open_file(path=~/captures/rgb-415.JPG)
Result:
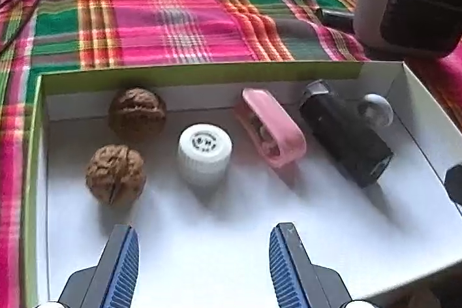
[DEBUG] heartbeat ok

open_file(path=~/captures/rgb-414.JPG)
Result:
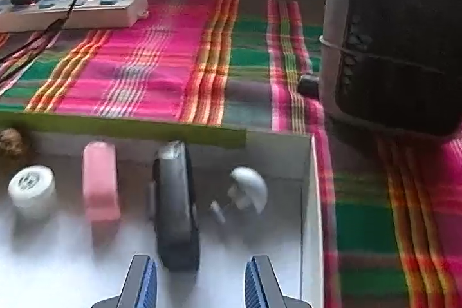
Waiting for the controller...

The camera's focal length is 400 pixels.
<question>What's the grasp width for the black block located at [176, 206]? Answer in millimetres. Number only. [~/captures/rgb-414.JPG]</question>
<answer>21</answer>
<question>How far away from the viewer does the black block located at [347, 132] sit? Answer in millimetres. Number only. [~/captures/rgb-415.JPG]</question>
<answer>215</answer>
